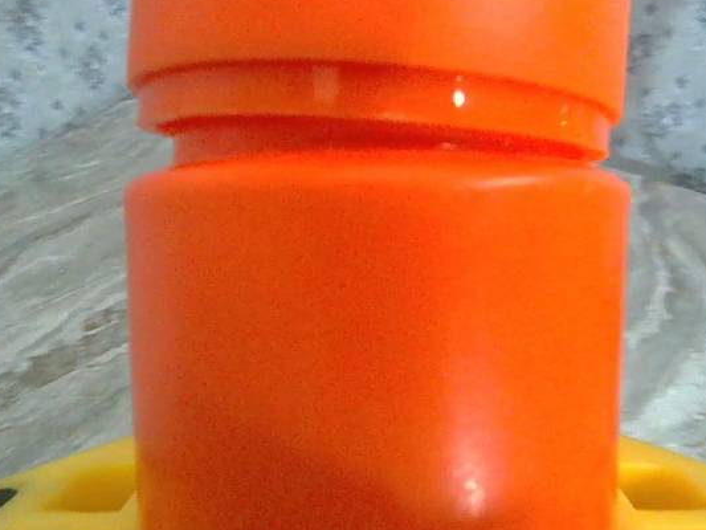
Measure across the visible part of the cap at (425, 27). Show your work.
Physical size ~ 5.2 cm
Opposite edges: (131, 27), (627, 27)
Apparent size = 627 - 131 = 496 px
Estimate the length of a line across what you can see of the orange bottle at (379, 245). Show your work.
Physical size ~ 5.2 cm
Opposite edges: (129, 245), (624, 245)
Apparent size = 624 - 129 = 495 px
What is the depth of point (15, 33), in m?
0.48
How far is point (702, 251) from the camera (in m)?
0.47
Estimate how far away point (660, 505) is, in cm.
6.7
